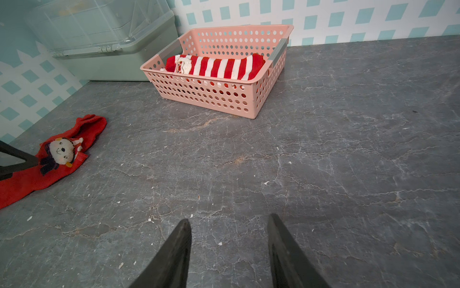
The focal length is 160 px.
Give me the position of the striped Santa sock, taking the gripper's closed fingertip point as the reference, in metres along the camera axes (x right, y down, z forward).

0.034, -0.195, 0.261

